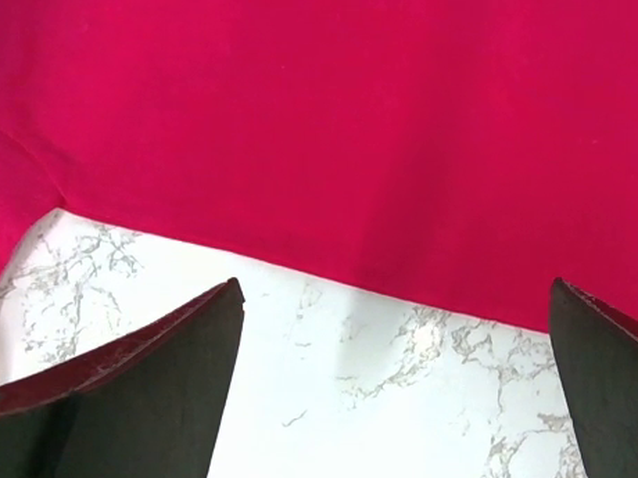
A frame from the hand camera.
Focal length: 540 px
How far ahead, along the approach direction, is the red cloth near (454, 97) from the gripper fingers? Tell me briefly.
132 millimetres forward.
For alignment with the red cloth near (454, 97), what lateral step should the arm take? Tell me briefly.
Best guess: 28 millimetres right.
